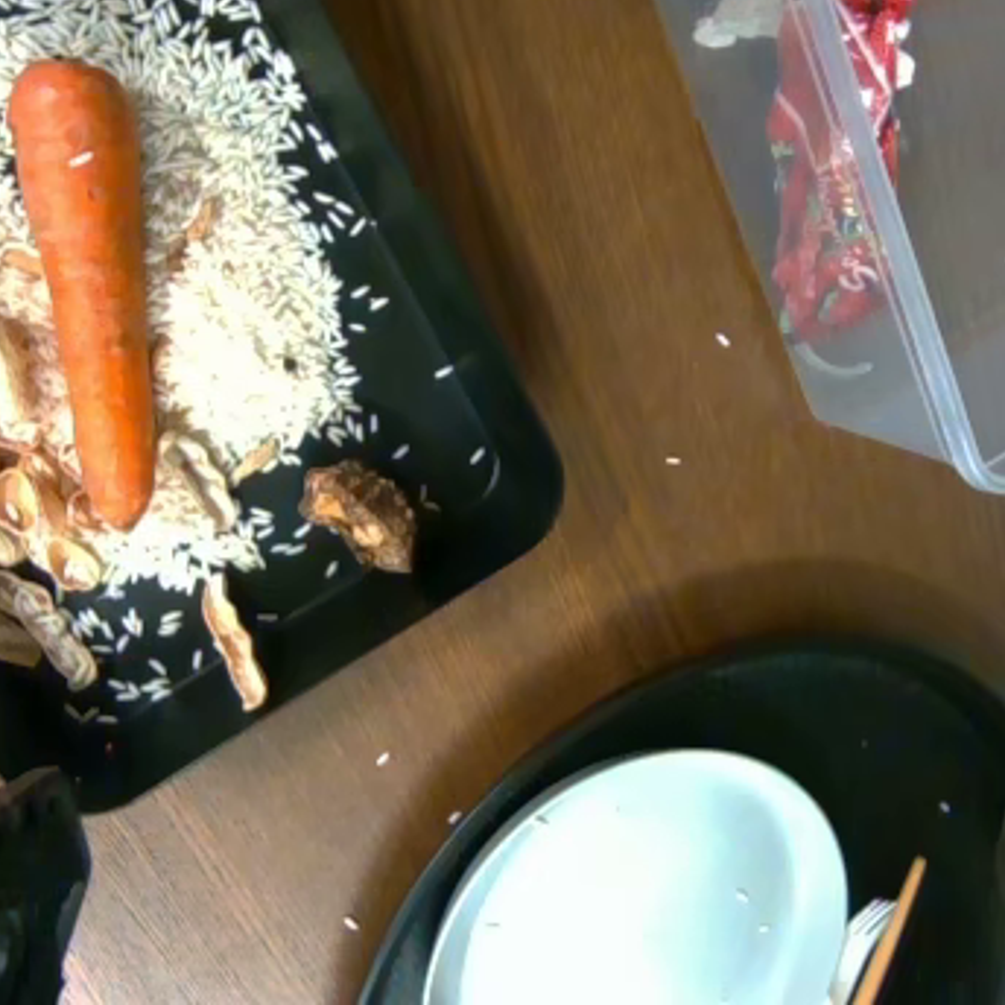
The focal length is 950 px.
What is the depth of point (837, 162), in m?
0.268
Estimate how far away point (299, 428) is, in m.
0.309
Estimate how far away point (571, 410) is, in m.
0.346
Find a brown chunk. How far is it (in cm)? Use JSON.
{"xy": [357, 506], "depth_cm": 30.7}
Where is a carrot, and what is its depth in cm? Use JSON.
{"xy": [71, 109], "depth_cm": 24.9}
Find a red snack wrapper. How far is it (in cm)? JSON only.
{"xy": [825, 273], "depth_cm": 31.5}
